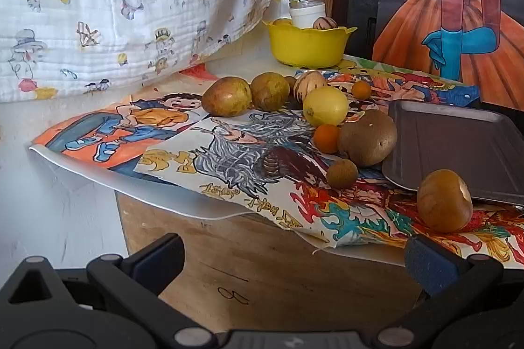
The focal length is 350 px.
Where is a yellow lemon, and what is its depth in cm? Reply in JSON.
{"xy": [326, 105], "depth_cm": 41.7}
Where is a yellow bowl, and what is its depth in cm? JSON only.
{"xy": [313, 48], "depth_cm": 72.6}
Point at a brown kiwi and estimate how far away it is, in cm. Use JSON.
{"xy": [367, 139], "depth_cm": 32.5}
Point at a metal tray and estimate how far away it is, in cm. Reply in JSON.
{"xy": [482, 145], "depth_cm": 42.4}
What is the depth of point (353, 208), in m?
0.278
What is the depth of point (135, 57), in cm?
40.5
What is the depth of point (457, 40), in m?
0.991
